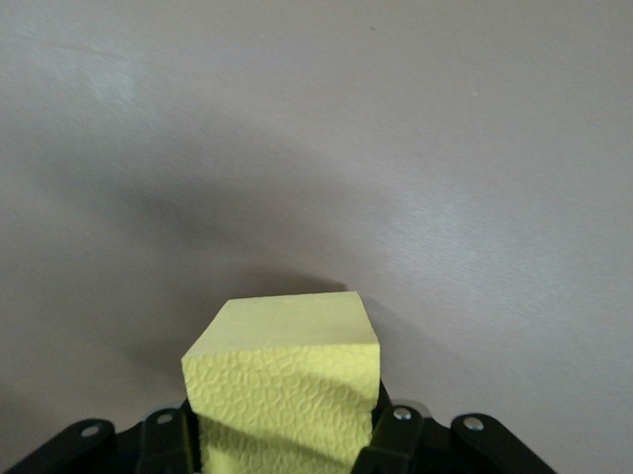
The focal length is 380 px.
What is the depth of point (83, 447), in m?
0.098
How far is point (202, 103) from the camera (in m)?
0.183
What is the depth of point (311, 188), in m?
0.184
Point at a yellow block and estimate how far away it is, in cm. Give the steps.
Location: (282, 370)
Endpoints: (185, 383), (378, 383)
Apparent size = 378 − 185 = 193 px
Real size ≈ 5.9 cm
Depth = focal length × real size ÷ apparent size = 380 × 5.9 ÷ 193 = 11.6 cm
